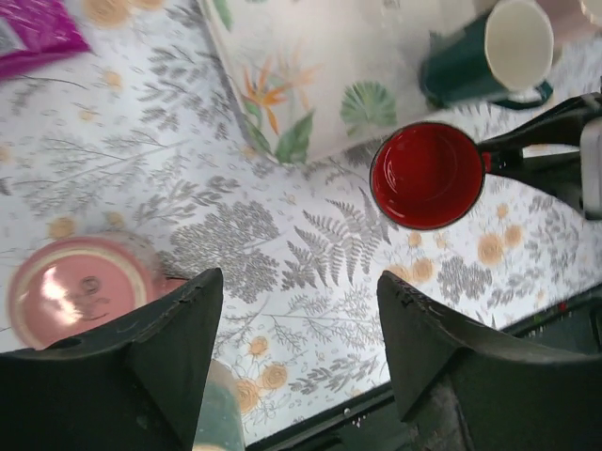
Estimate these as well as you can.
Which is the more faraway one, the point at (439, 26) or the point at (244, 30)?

point at (439, 26)

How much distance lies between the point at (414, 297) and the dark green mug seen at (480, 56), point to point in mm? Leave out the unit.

320

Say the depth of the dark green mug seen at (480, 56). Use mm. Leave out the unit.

337

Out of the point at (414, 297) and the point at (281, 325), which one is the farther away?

point at (281, 325)

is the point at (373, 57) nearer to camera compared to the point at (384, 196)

No

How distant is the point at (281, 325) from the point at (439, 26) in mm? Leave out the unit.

397

